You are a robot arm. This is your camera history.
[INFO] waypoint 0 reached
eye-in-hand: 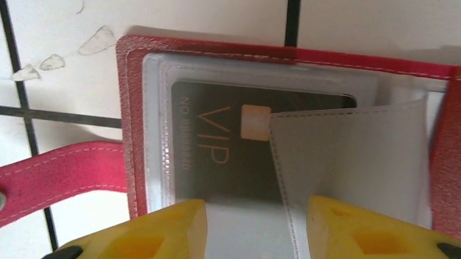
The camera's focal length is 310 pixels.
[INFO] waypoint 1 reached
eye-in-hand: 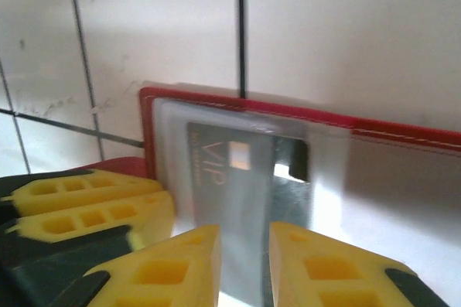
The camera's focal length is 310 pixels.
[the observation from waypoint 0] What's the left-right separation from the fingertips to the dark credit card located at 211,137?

left by 1.4 cm

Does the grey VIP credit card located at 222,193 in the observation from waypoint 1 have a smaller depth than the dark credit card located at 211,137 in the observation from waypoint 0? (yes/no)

no

